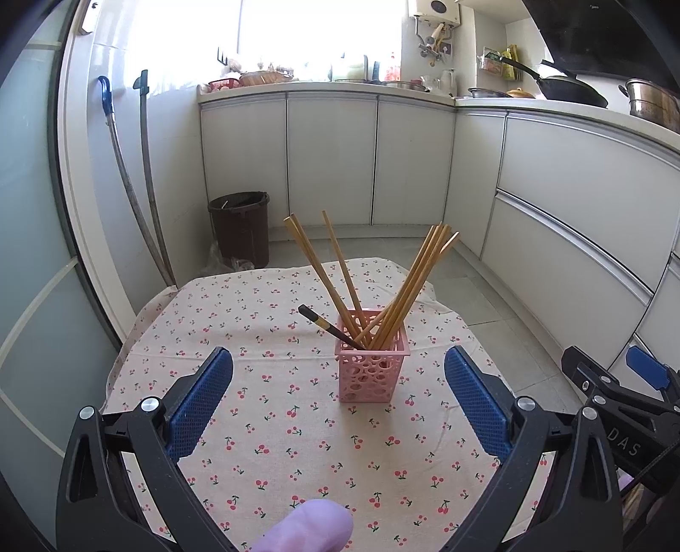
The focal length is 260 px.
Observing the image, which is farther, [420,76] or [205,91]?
[420,76]

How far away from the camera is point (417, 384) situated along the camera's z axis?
1.099ft

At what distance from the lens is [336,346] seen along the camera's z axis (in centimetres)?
26.5

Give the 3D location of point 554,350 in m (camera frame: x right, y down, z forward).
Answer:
(0.707, 0.241, 0.624)

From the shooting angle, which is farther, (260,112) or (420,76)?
(420,76)

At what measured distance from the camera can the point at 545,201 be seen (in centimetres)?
62.1

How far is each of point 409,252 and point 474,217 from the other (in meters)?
0.37

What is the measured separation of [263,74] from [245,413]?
1.31 metres

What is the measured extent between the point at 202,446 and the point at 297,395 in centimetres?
14.6

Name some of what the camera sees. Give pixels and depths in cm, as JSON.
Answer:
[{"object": "pink holder", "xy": [371, 374], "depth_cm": 27.7}]

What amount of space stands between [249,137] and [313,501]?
4.036ft

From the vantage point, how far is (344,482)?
8.64 inches

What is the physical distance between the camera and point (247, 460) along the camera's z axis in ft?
0.76

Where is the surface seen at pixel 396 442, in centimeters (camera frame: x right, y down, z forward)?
(6.7, 19.6, 26.2)

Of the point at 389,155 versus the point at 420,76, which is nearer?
the point at 389,155

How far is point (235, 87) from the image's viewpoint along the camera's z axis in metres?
0.94

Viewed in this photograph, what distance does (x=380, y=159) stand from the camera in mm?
1129

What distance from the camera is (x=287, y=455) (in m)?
0.24
